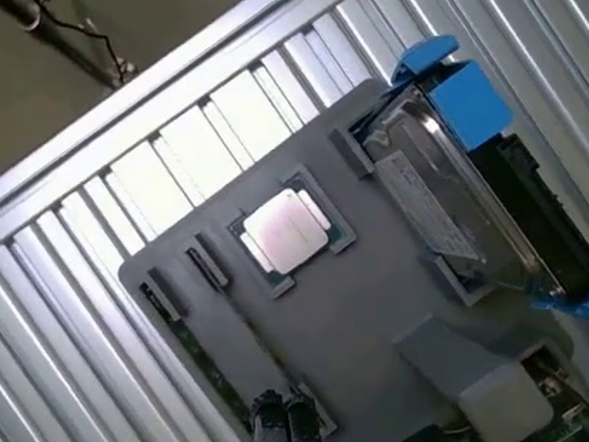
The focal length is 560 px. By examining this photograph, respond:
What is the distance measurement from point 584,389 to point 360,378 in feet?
0.472

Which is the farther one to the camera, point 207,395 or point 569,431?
point 207,395

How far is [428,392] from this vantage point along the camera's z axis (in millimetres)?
355

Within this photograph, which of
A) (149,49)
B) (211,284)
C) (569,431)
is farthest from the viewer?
(149,49)

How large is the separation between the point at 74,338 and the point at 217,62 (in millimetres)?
201

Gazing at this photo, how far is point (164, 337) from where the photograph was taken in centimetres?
35.0

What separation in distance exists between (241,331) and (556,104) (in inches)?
9.53

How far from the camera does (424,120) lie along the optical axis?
8.43 inches

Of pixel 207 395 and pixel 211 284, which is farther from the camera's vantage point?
pixel 207 395

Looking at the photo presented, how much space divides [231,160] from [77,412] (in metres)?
0.194

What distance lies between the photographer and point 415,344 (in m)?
0.329

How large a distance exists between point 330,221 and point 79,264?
16.4cm

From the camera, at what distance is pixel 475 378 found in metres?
0.227

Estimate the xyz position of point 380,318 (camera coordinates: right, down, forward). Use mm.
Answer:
(53, 61, 354)

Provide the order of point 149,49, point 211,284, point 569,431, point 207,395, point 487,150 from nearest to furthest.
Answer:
point 487,150 → point 569,431 → point 211,284 → point 207,395 → point 149,49

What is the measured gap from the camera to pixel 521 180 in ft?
0.687

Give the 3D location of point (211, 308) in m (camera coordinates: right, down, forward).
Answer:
(-0.052, 0.056, 0.350)

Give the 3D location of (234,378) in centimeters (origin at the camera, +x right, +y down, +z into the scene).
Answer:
(-3.8, 10.0, 35.0)

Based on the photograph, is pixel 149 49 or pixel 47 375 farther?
pixel 149 49

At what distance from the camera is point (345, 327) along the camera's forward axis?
0.353 m

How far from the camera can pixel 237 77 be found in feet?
1.180

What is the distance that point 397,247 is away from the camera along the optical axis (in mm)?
355

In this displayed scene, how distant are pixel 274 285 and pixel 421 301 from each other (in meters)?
0.092
